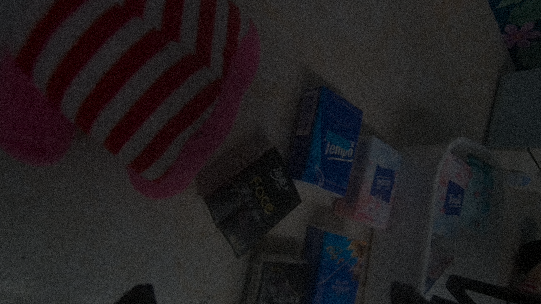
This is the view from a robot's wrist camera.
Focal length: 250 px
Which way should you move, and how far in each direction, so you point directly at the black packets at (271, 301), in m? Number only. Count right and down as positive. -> -0.004, 0.082
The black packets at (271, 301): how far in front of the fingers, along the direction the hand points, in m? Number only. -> 0.055
